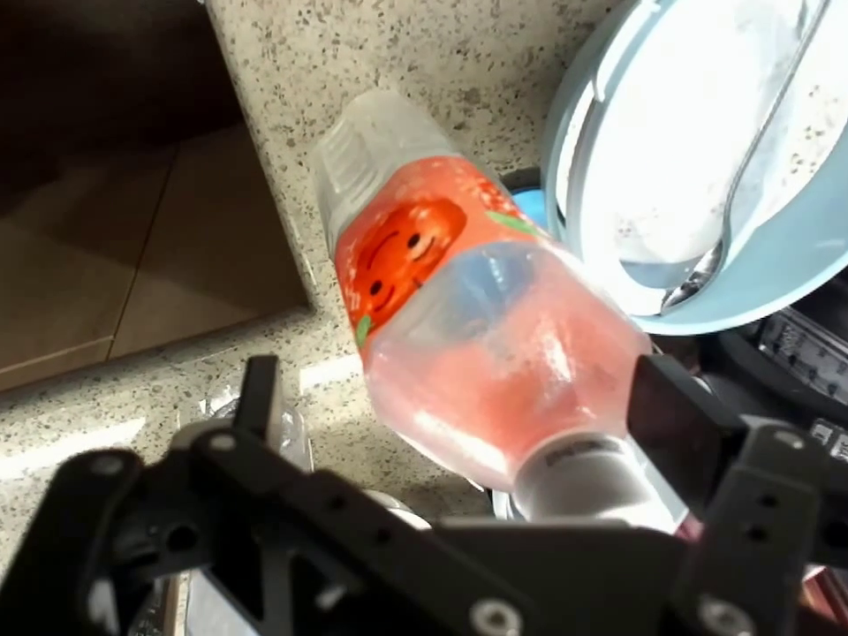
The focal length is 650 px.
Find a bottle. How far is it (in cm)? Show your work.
Position in the image: (502, 347)
Endpoints: (395, 430), (570, 256)
Size in the image = √((570 − 395)² + (430 − 256)²) = 247 px
Physical size ≈ 7.7 cm
Depth = focal length × physical size ÷ size in the image = 650 × 7.7 ÷ 247 = 20.3 cm
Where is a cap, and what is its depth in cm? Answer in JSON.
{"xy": [580, 478], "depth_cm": 16.8}
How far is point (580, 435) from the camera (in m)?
0.177
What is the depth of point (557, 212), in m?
0.334
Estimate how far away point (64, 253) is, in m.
0.803
